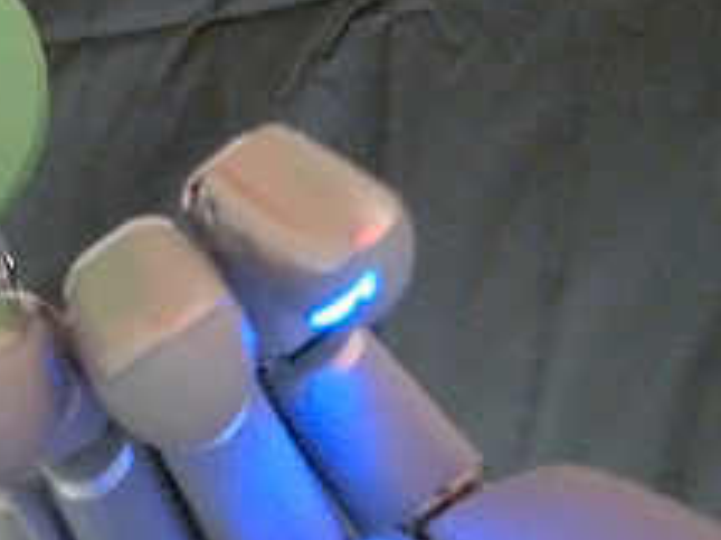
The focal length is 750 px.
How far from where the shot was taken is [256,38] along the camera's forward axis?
0.521 metres

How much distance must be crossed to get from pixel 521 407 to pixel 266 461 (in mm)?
481

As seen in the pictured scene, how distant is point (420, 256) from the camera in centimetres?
54.0

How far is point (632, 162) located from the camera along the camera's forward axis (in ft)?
1.838

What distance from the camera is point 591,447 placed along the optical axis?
1.842 feet

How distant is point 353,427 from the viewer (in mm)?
95

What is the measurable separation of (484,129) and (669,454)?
228mm

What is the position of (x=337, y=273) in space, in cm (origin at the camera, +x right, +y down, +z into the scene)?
(-0.3, 0.0, 8.3)

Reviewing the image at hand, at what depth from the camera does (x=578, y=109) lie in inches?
21.79

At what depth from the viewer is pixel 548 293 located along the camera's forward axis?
0.554 meters

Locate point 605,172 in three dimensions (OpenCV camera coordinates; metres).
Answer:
(0.137, -0.049, 0.558)

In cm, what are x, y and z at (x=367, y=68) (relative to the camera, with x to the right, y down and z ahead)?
(-0.3, -11.4, 53.1)

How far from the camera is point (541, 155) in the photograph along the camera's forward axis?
551 mm

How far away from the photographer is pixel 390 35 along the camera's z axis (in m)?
0.534
